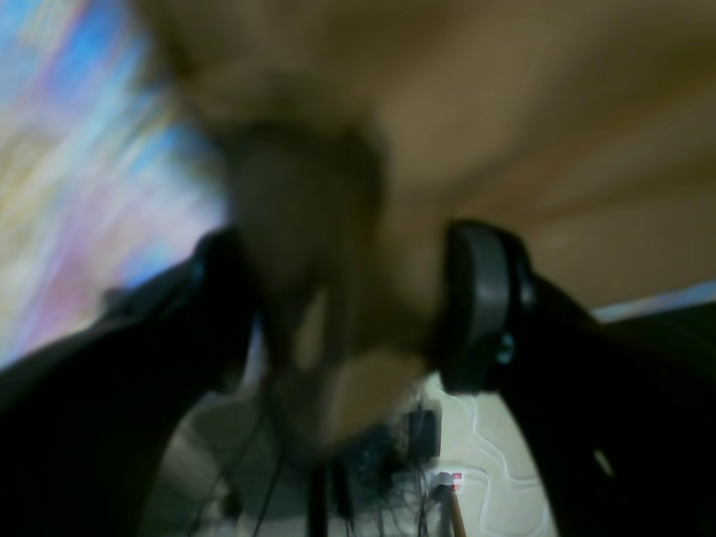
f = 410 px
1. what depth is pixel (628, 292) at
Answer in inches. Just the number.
5.1
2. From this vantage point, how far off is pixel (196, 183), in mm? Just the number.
104
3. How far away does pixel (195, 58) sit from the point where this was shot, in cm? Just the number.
9.4
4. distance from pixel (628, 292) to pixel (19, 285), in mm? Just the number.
185
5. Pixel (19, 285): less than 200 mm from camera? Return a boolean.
true
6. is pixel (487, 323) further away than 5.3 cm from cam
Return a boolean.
true
